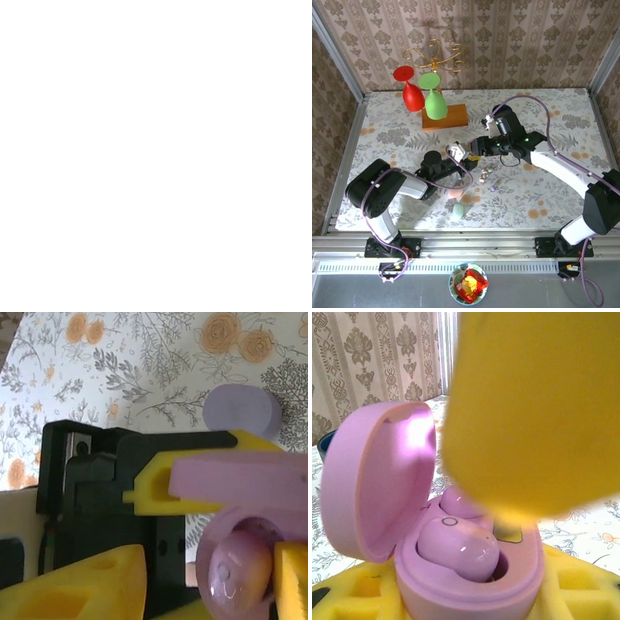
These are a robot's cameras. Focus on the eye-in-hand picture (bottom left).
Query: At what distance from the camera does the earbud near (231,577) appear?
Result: 9.2 cm
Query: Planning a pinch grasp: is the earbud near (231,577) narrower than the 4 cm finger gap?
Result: Yep
